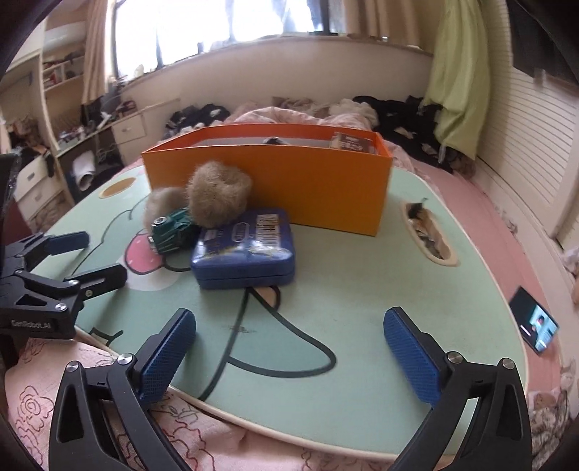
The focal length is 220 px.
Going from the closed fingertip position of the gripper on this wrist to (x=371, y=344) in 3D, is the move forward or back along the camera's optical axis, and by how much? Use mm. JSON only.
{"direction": "back", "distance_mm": 23}

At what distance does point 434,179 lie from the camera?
26.34 inches

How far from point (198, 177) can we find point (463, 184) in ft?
3.063

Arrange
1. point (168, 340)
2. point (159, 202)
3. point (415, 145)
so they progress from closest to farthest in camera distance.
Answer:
point (168, 340)
point (159, 202)
point (415, 145)

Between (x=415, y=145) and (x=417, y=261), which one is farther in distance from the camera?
(x=415, y=145)

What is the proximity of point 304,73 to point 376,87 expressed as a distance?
0.433m

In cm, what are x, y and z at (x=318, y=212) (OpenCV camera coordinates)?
(2.4, -2.7, 17.7)

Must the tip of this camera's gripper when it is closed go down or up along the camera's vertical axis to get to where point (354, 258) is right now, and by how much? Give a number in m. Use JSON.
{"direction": "up", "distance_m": 0.028}

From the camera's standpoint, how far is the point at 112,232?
0.624ft

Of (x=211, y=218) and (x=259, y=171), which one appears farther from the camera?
(x=259, y=171)

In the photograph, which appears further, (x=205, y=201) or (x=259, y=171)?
(x=259, y=171)

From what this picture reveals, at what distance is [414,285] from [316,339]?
0.263 ft

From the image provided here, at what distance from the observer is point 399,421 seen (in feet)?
0.233

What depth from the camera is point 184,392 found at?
82mm

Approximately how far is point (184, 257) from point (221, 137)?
0.680 feet

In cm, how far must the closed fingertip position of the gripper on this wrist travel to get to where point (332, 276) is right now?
3.5

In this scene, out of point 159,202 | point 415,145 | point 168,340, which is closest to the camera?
point 168,340

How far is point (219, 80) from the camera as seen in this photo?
113.4 centimetres

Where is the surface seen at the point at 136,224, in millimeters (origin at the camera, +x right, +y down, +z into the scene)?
(-165, -24, 200)

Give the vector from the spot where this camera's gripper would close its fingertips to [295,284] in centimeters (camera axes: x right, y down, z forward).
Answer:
(0.3, -1.3, 1.0)

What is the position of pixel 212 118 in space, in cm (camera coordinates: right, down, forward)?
(-46.3, -77.1, 113.4)

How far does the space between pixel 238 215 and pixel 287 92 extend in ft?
4.390

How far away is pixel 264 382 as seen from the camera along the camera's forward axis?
91 millimetres

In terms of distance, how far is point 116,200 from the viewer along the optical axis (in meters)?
0.256

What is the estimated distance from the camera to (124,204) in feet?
0.795

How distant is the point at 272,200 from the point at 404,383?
15.9cm

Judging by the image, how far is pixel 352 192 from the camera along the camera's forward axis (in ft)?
0.517
